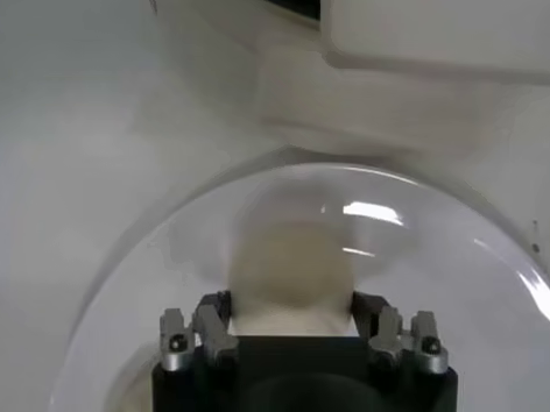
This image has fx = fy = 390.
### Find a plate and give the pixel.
x=189, y=243

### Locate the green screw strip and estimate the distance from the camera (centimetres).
I don't see any green screw strip in this image.

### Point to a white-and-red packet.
I can't see the white-and-red packet here.

